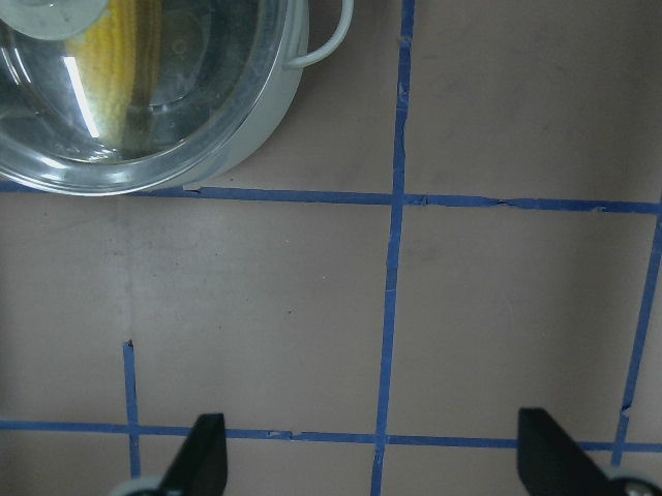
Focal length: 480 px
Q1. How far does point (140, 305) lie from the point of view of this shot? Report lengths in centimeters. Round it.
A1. 45 centimeters

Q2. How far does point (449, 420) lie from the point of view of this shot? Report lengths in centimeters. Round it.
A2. 47 centimeters

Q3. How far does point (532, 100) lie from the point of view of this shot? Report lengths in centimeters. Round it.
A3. 41 centimeters

